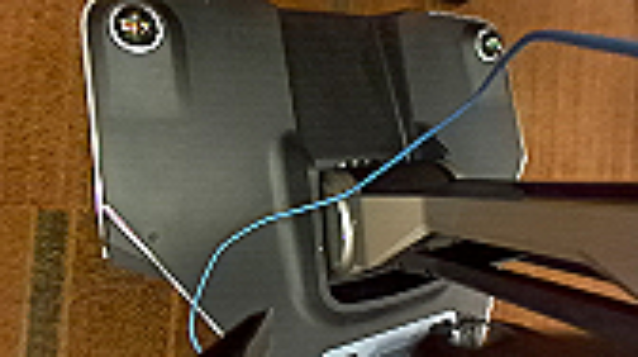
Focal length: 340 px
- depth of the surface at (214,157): 413mm
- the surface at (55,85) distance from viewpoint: 589mm
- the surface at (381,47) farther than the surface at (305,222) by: 136mm
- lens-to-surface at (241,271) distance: 408mm
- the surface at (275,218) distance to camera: 419mm
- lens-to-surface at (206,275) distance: 380mm
